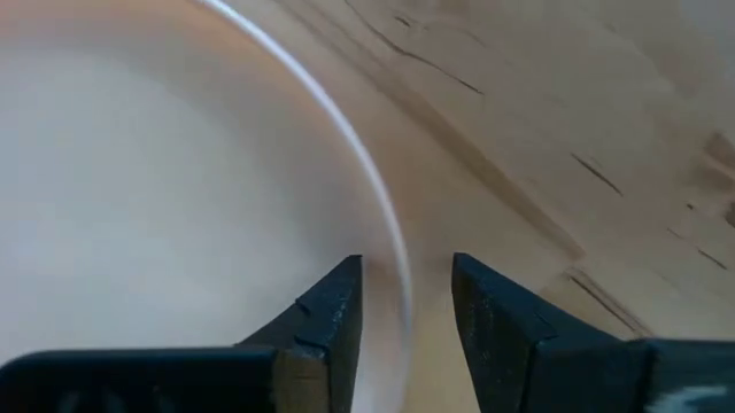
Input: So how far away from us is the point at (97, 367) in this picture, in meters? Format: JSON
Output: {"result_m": 0.034}
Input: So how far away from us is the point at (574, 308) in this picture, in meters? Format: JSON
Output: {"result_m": 0.117}
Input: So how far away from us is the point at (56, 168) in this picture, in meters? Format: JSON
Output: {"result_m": 0.122}
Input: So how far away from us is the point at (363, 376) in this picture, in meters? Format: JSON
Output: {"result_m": 0.129}
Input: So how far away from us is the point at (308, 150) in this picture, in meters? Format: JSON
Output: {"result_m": 0.112}
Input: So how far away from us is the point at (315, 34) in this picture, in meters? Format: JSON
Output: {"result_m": 0.102}
